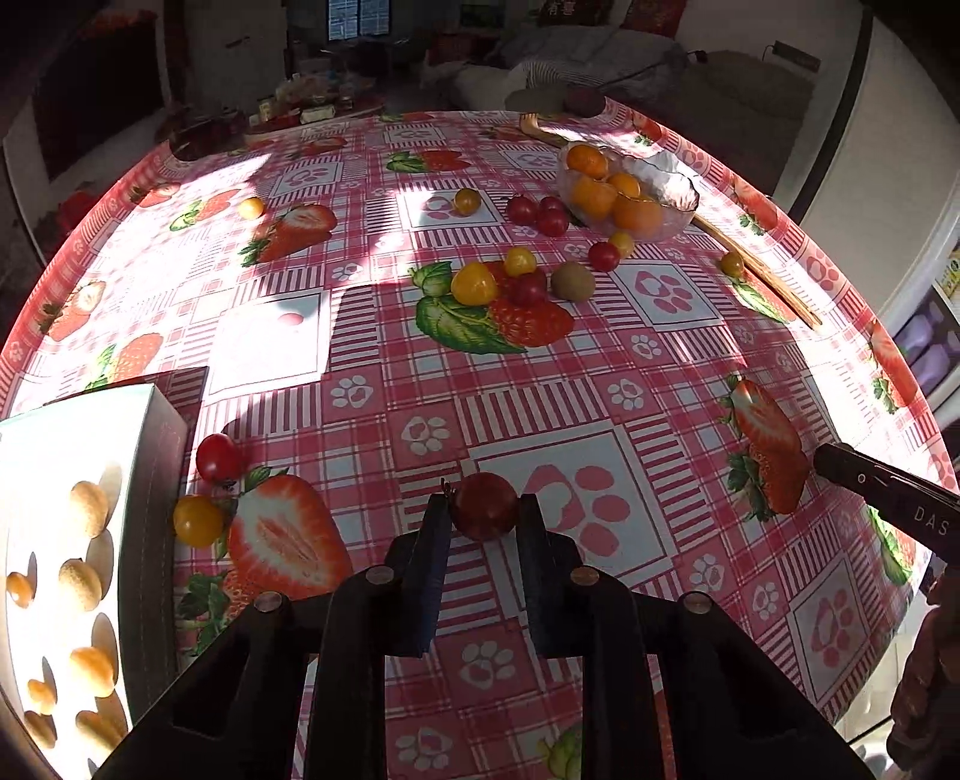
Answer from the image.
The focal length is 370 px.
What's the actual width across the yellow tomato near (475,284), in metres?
0.023
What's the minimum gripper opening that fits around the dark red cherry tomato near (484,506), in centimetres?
2.1
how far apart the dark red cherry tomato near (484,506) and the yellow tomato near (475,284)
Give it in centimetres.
11.9
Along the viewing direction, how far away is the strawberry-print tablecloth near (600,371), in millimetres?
179
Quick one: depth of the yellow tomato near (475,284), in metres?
0.184
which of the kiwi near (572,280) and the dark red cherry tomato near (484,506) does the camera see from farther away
kiwi
